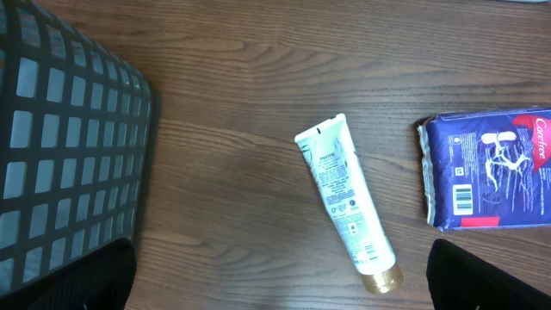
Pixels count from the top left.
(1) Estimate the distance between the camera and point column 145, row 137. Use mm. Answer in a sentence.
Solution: In camera coordinates, point column 145, row 137 has a depth of 365 millimeters.
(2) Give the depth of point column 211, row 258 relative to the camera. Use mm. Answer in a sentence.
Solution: The z-distance from the camera to point column 211, row 258 is 401 millimeters.
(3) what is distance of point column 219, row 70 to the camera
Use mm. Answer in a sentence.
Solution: From the look of it, point column 219, row 70 is 393 millimeters from the camera.
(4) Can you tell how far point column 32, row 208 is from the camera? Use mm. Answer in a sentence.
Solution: The depth of point column 32, row 208 is 213 millimeters.
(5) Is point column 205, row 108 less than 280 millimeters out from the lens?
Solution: No
